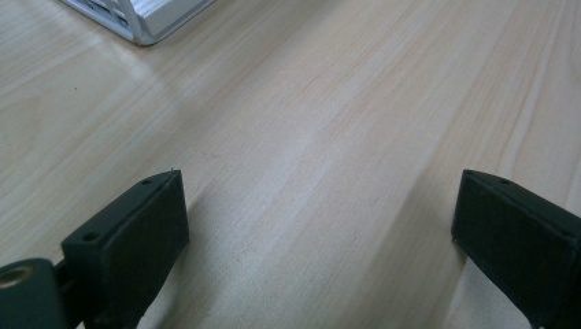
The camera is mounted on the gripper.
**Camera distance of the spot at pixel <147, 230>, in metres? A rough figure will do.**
0.07

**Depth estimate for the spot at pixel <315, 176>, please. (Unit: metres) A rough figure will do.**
0.12

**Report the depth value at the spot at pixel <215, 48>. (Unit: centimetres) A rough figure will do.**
15

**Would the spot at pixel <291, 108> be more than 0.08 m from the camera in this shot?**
Yes

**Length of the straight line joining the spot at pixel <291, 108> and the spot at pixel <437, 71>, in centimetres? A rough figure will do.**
7

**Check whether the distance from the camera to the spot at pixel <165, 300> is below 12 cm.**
Yes

